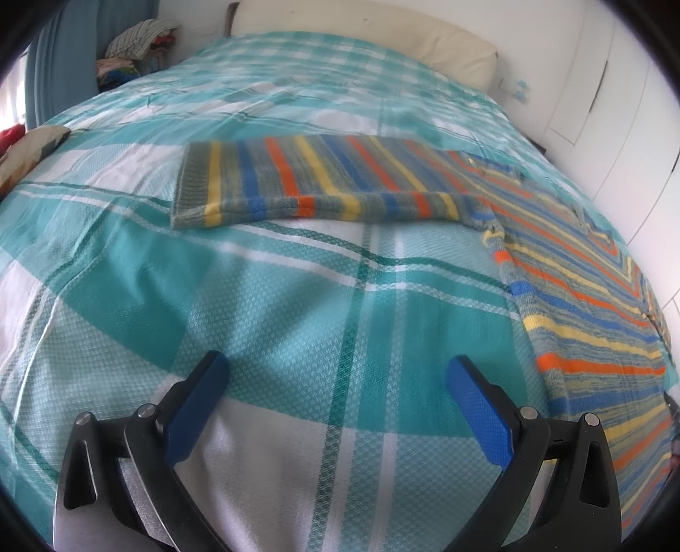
- depth of pixel (458, 188): 8.3 inches
- depth reading for pixel (341, 468): 2.8 inches
- viewer distance to pixel (485, 347): 4.5 inches
- farther from viewpoint pixel (341, 351) vs pixel (538, 145): Pixel (538, 145)
- pixel (521, 369) depth estimate: 4.2 inches
- depth of pixel (134, 288): 3.8 inches
- distance pixel (341, 351) to pixel (538, 145): 70.9 inches
